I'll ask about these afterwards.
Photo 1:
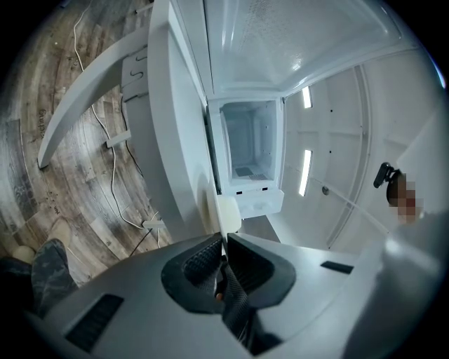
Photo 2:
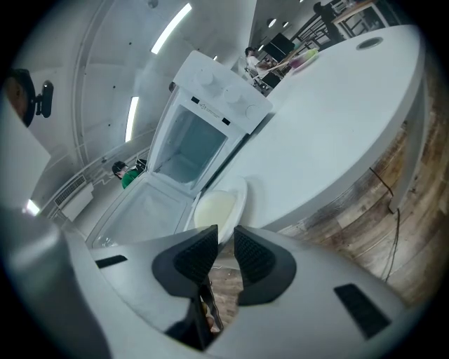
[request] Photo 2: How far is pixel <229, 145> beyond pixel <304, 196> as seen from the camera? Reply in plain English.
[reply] It's 23.6 cm farther away.
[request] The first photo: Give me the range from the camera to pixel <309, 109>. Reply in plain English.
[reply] The camera is 251.2 cm from pixel <309, 109>.
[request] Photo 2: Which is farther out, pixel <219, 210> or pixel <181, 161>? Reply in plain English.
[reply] Looks like pixel <181, 161>.
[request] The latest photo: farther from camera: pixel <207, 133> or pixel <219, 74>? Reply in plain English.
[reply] That's pixel <207, 133>.
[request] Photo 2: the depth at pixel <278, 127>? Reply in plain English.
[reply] About 18.1 cm from the camera.
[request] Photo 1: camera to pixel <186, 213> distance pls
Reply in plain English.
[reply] Roughly 10.4 cm.
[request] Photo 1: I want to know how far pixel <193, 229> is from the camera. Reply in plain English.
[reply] That's 11.6 cm.
